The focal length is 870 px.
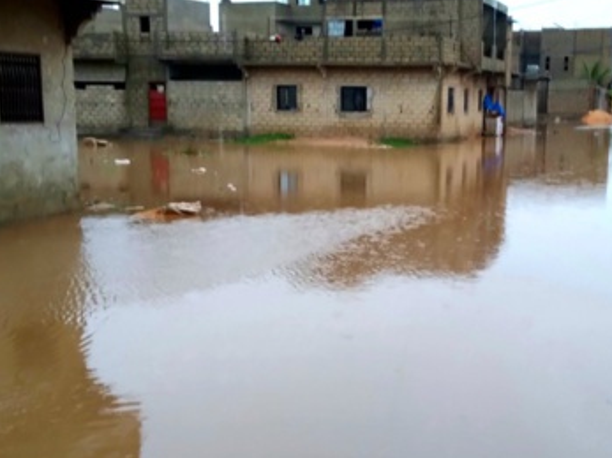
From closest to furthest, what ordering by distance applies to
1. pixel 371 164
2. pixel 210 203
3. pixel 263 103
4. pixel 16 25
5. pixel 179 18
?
pixel 16 25, pixel 210 203, pixel 371 164, pixel 263 103, pixel 179 18

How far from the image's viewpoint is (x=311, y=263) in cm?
1164

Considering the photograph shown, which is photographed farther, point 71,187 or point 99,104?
point 99,104

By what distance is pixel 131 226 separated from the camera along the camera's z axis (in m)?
15.0

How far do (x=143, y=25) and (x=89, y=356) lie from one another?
122 ft

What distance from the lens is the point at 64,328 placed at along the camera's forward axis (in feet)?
28.3

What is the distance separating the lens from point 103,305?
31.3 ft

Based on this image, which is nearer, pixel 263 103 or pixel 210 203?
pixel 210 203

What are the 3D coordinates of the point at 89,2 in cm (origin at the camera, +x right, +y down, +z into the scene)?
(-390, -409, 1597)

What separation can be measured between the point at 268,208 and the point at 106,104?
2429 cm

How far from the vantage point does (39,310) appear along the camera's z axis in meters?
9.29

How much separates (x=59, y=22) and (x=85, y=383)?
10.7 m

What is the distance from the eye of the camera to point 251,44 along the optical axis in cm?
3662

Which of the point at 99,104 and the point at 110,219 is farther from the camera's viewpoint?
the point at 99,104

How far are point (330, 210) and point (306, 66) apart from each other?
1995cm

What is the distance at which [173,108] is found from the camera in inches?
1526

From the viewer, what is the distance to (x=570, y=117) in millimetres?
65174

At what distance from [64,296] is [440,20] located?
32.6 m

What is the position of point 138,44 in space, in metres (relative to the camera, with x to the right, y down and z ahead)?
(-7.31, -8.06, 38.55)

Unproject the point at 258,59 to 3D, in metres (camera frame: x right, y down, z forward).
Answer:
(-1.97, -7.10, 36.46)

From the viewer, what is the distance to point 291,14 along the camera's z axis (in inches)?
2042

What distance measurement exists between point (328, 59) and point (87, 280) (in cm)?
2577

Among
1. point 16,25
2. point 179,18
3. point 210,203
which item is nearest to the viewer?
point 16,25
